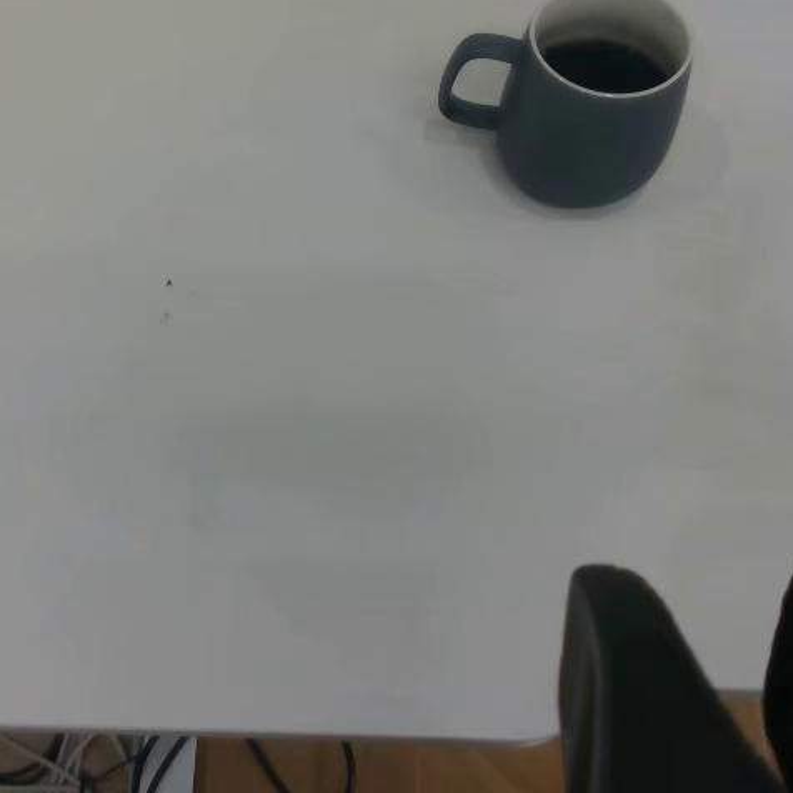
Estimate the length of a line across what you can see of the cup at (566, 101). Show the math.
Physical size ≈ 13.6 cm
Edges: (438, 101), (683, 101)
Size in the image = 683 - 438 = 245 px
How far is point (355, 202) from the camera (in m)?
0.578
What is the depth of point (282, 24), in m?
0.636
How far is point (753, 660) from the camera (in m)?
0.463
